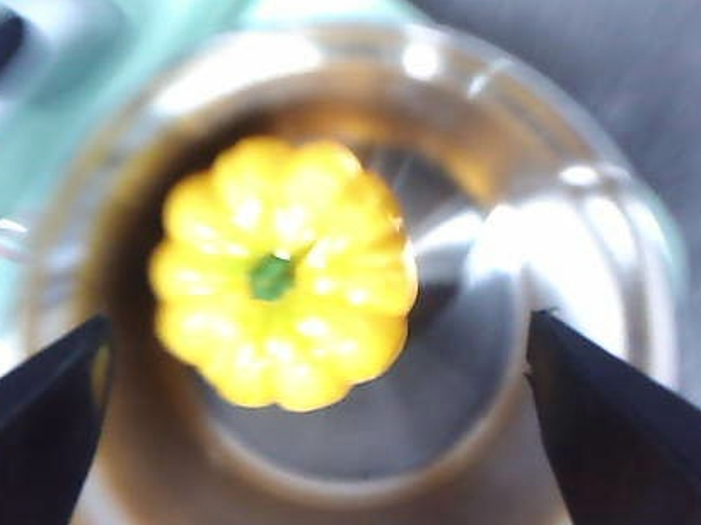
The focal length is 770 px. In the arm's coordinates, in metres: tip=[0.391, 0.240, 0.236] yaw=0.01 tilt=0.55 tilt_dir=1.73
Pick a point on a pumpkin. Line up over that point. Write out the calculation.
Pumpkin: at (282, 292)
Spot straight below the gripper: (347, 318)
Error right in the image ≈ -0.018 m
Error up in the image ≈ 0.006 m
Image right, in the arm's axes = (cos(yaw), sin(yaw)) = (cos(0.01), sin(0.01)) = (1.000, 0.010)
Image up, in the arm's axes = (-sin(yaw), cos(yaw)) = (-0.010, 1.000)
Move = error right * image right + error up * image up = -0.018 * (1.000, 0.010) + 0.006 * (-0.010, 1.000) = (-0.018, 0.006) m
Target = tip + move = (0.391, 0.240) + (-0.018, 0.006) = (0.373, 0.246) m
Length of the move = sqrt((-0.018)^2 + 0.006^2) = 0.019 m
Lined up before the move (within 0.02 m)? 0.019 < 0.02, so yes
